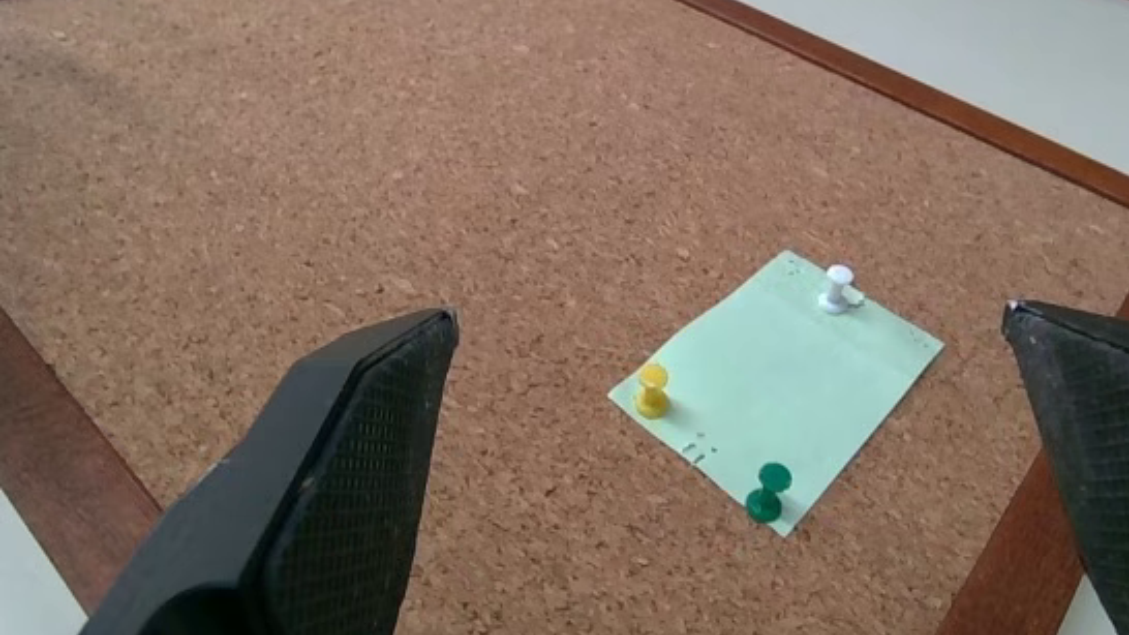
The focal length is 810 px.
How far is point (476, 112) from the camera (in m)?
0.264
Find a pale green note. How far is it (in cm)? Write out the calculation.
Location: (778, 381)
Endpoints: (705, 313), (863, 444)
Apparent span = √((863 − 705)² + (444 − 313)²) = 205 px
Physical span ≈ 5.0 cm
Depth = focal length × physical span / apparent span = 810 × 5.0 / 205 = 19.8 cm
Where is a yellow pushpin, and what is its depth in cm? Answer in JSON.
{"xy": [650, 402], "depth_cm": 18.1}
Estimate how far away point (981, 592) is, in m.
0.157
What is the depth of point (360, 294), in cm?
19.9
